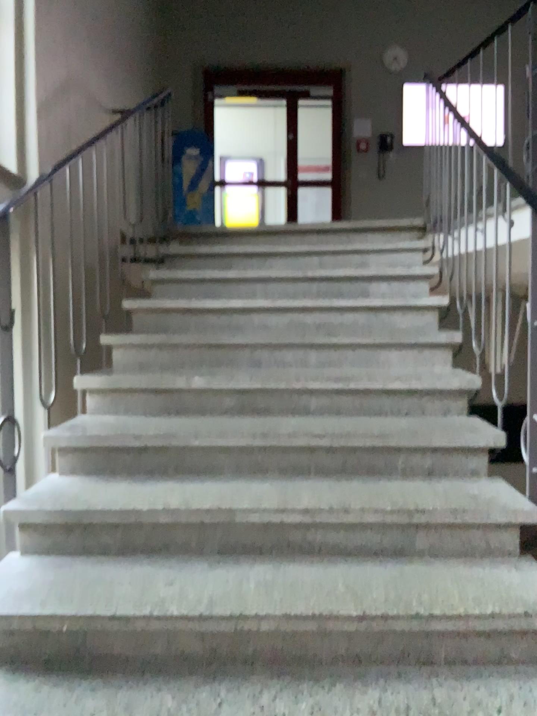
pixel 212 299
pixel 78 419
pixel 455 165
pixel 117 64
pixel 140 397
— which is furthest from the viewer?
pixel 117 64

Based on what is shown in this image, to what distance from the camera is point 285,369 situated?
253 centimetres

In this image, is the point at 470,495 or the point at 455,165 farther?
the point at 455,165

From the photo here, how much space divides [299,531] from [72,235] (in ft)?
6.84

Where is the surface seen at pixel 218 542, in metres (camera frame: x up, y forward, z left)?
(-0.59, 1.83, 0.15)

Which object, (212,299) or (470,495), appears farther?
(212,299)

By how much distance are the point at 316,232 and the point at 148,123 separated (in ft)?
3.92

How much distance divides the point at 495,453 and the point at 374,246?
1.71 metres

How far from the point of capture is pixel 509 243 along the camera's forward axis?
2137 millimetres

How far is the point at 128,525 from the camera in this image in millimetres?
1840

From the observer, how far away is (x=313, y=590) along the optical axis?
5.23ft

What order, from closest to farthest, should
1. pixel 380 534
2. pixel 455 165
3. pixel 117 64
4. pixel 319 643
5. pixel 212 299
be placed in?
pixel 319 643
pixel 380 534
pixel 455 165
pixel 212 299
pixel 117 64

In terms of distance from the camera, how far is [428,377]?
2.41m

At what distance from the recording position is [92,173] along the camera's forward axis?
10.3 feet

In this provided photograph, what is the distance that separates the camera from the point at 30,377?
7.55 ft

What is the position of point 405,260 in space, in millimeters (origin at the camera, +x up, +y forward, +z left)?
(508, 3373, -780)

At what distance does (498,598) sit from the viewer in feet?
5.10

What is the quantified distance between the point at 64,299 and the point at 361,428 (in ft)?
5.94

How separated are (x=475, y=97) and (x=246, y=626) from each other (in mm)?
3162

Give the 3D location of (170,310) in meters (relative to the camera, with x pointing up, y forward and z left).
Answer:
(0.20, 3.06, 0.50)

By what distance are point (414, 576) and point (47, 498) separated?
3.74 feet

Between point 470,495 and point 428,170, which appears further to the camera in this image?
point 428,170

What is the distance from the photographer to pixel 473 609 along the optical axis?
1.52 meters
